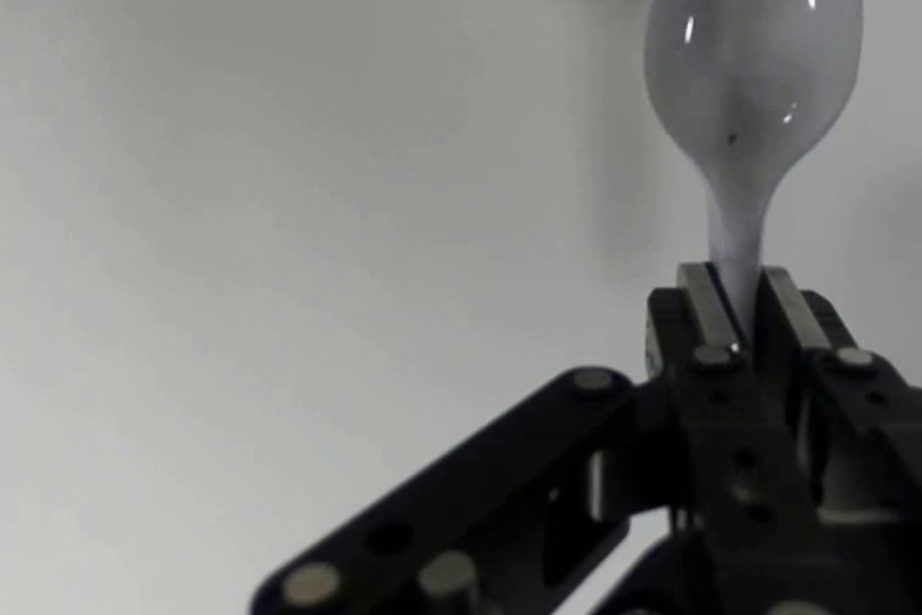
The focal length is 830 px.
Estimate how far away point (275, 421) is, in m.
0.26
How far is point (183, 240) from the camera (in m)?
0.25
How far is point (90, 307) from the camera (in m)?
0.26
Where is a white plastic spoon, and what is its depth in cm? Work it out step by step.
Location: (756, 15)
Opposite edges: (646, 83), (845, 102)
Span in the image = √((845 − 646)² + (102 − 83)²) = 200 px
Actual span ≈ 3.8 cm
Distance = focal length × actual span / span in the image = 830 × 3.8 / 200 = 15.8 cm
